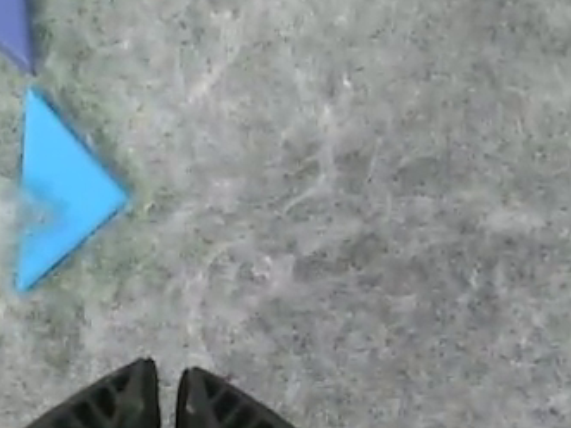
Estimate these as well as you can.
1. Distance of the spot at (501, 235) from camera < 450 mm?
Yes
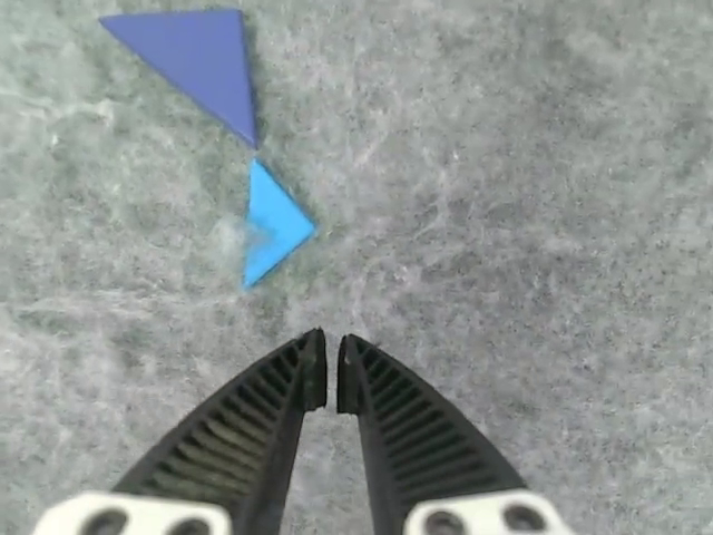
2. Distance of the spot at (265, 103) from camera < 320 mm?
Yes
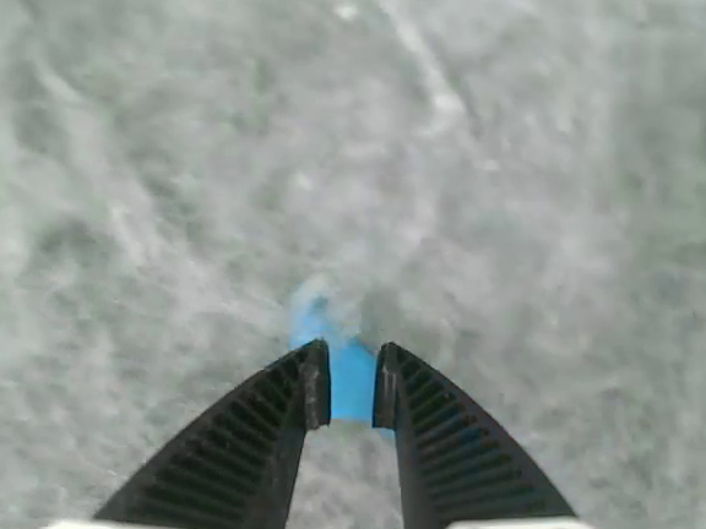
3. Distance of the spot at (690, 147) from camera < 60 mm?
No
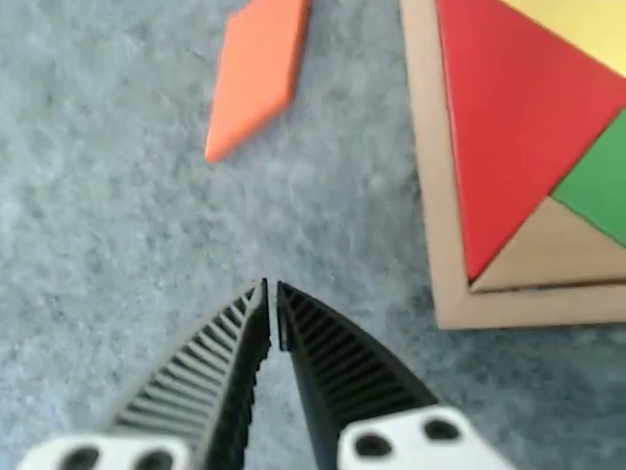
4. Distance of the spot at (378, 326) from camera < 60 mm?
No
